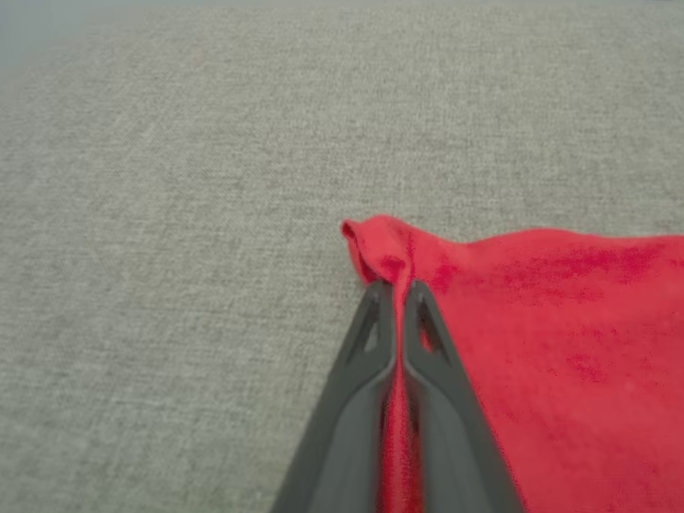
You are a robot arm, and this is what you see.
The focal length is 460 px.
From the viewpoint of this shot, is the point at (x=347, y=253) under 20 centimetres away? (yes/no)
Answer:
Yes
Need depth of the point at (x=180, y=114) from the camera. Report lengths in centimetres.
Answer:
17.3
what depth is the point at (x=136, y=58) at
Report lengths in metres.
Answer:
0.212
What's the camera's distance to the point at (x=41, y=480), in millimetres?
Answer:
94
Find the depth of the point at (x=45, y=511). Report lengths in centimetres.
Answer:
9.0
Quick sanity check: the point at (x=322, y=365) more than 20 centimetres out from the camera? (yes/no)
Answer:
No
